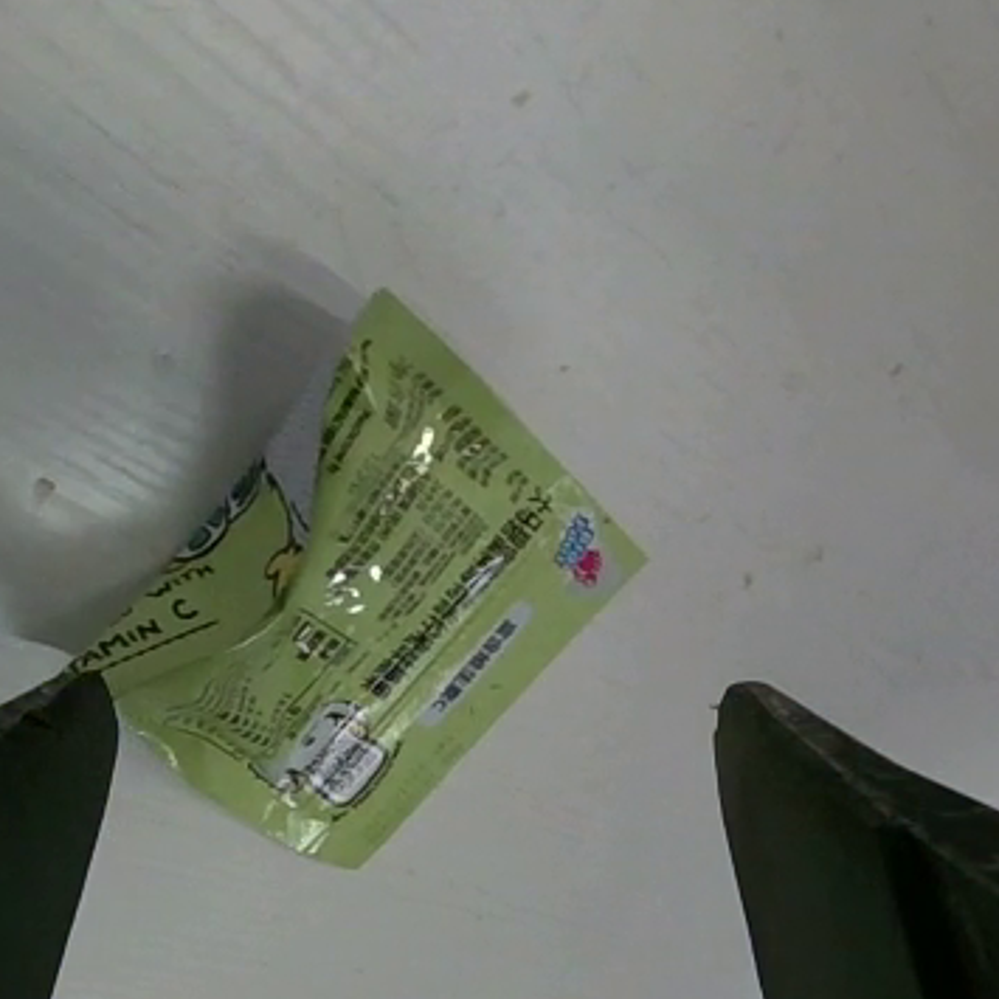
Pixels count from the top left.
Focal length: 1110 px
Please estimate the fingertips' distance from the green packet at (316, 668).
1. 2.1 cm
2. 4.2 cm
2
